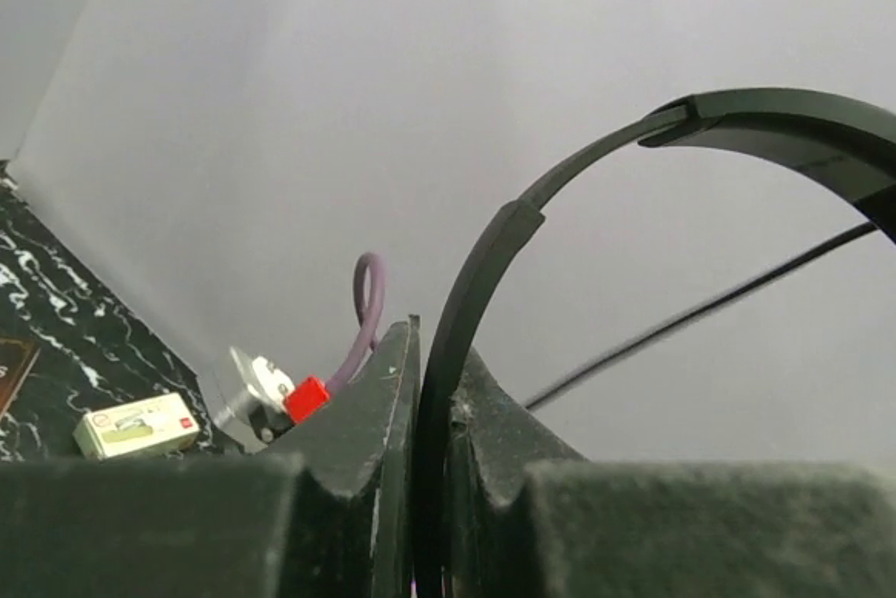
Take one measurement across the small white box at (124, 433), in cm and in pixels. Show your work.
True size ≈ 11.4 cm
Opposite edges: (79, 445), (191, 417)
Size in pixels = √((191 - 79)² + (445 - 417)²) = 115 px
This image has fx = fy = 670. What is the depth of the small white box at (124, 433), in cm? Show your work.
Distance = focal length × true size / size in pixels = 670 × 11.4 / 115 = 66.4 cm
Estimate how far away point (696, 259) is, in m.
0.638
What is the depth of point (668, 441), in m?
0.688
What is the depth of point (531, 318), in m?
0.710
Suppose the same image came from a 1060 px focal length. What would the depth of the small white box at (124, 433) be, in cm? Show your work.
Distance = focal length × true size / size in pixels = 1060 × 11.4 / 115 = 105.1 cm
